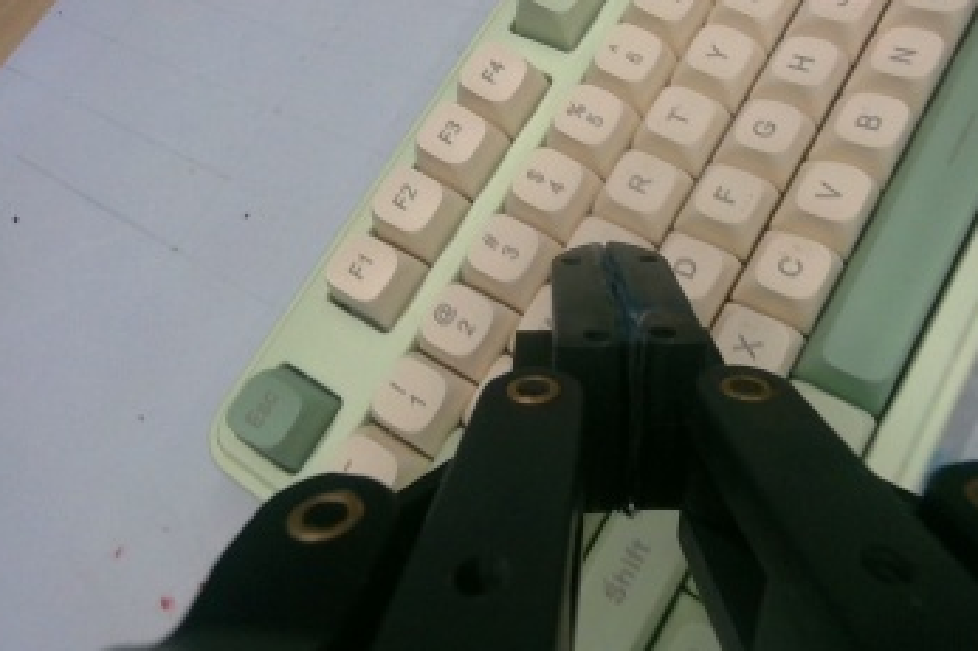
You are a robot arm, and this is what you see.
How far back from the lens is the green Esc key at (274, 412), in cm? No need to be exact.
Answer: It's roughly 13 centimeters from the lens.
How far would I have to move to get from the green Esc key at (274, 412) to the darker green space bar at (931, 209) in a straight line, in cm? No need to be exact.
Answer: Estimated: 14 centimeters.
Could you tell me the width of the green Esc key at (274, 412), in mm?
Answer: Something like 19 millimeters.
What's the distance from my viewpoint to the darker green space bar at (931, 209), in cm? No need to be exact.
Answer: Estimated at 12 centimeters.
